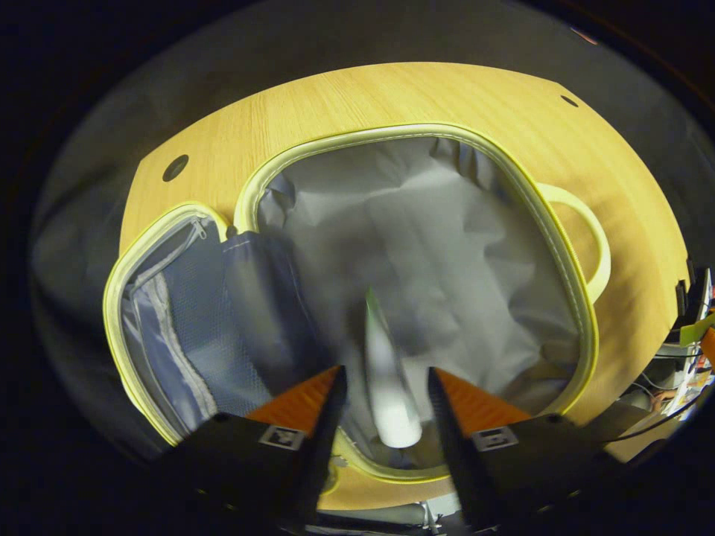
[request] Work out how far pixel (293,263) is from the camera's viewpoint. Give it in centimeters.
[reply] 21 centimetres
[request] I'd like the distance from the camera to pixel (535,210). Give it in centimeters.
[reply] 16 centimetres
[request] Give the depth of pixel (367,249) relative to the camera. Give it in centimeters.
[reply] 22 centimetres
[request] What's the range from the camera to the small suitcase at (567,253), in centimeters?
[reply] 14 centimetres
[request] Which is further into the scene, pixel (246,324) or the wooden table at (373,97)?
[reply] The wooden table at (373,97)
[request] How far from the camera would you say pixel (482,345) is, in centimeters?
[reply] 19 centimetres
